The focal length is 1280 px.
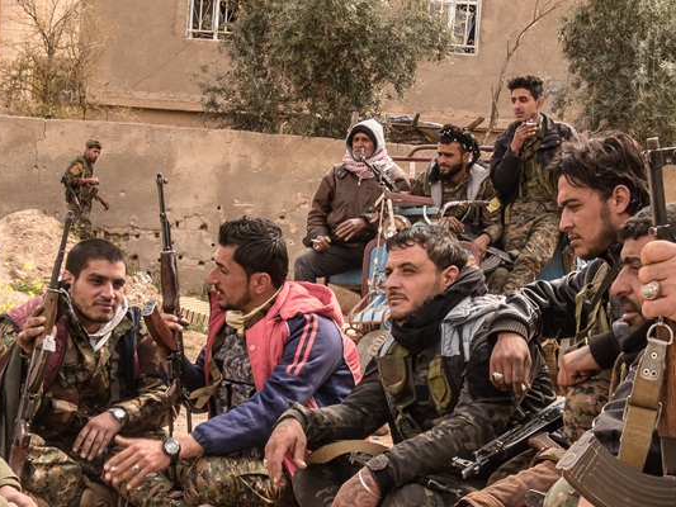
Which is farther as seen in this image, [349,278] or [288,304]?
[349,278]

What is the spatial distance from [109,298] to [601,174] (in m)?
2.16

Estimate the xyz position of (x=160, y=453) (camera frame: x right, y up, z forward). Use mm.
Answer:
(-712, -802, 5169)

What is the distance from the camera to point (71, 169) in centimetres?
1377

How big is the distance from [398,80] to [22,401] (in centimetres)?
1144

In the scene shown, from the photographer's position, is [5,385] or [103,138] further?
[103,138]

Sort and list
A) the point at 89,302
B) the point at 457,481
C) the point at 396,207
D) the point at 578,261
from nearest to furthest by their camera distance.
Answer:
the point at 457,481 → the point at 89,302 → the point at 578,261 → the point at 396,207

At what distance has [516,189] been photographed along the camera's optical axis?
7.92 meters

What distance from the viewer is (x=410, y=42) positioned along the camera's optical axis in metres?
16.2

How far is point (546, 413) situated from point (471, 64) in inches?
609

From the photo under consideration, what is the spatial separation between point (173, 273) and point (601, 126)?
34.4 feet

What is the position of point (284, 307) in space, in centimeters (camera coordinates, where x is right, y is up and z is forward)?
(-23, -24, 559)

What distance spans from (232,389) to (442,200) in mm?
3287

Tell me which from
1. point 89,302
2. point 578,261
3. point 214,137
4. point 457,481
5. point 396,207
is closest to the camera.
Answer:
point 457,481

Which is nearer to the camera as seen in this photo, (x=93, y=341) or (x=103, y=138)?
(x=93, y=341)

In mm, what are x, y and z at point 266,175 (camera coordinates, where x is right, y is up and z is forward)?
(-762, 840, 13817)

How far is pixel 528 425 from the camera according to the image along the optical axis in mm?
4615

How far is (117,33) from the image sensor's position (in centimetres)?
1976

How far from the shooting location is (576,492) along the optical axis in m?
3.22

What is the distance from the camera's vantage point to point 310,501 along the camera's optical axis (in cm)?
513

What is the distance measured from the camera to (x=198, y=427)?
538cm

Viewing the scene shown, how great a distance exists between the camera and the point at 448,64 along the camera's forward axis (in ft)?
64.2

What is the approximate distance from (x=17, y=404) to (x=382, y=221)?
3.42 metres
